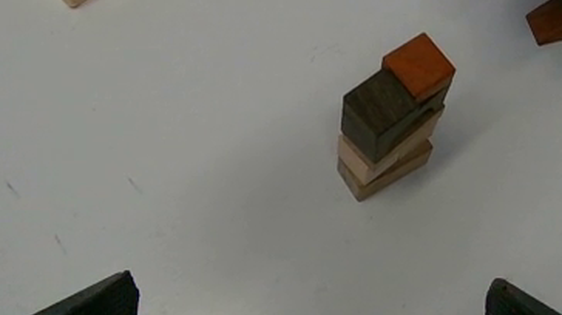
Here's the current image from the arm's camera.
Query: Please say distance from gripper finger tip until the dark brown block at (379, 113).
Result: That's about 18.9cm.
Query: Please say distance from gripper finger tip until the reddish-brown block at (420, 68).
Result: That's about 21.2cm.
